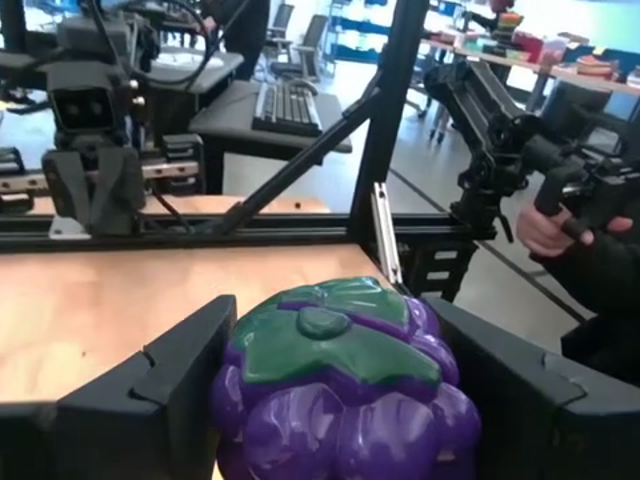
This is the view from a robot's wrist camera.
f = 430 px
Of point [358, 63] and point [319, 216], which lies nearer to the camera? Point [319, 216] sits closer.
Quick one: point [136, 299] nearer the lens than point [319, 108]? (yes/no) Yes.
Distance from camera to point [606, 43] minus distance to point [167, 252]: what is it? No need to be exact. Roughly 317cm farther from the camera.
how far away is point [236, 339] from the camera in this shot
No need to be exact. Looks like 8cm.
